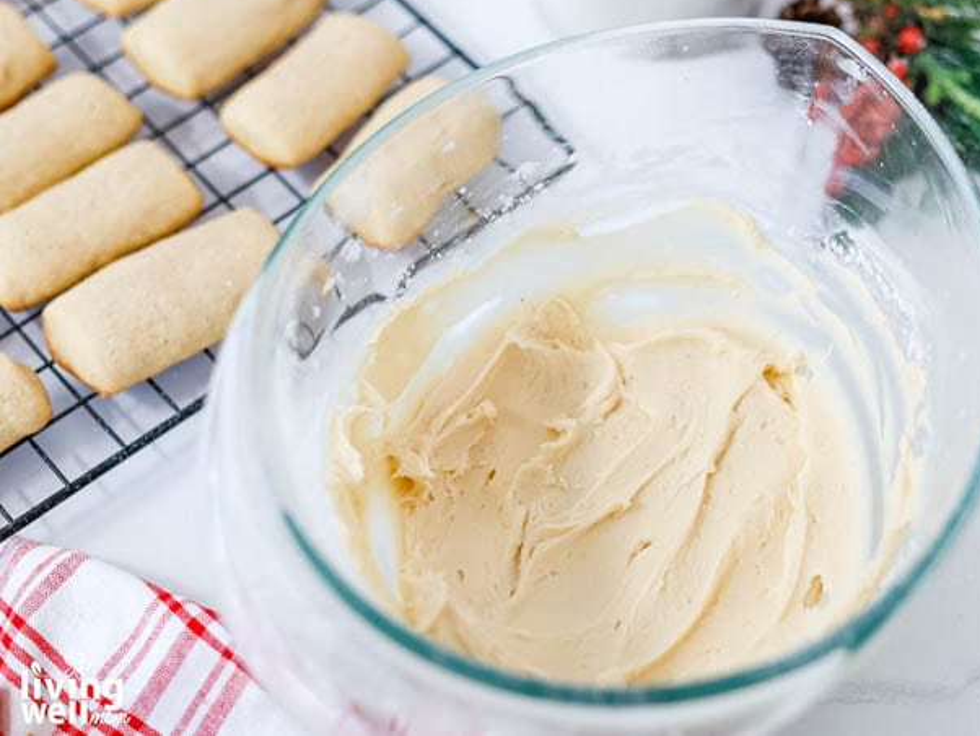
the creamy frosting at <608, 471> how wide
In m, please. Return JSON.
=> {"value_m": 0.163}
Can you estimate how far the bowl rim at <852, 624> is from the cookie on cooling rack at <158, 303>? In m, please. Return JSON.
=> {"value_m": 0.280}
depth from camera for the cookie on cooling rack at <158, 303>
In m, please. Return JSON.
=> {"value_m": 0.697}
Can you estimate how wide the cookie on cooling rack at <158, 303> actually is? In m, please. Return JSON.
=> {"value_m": 0.038}
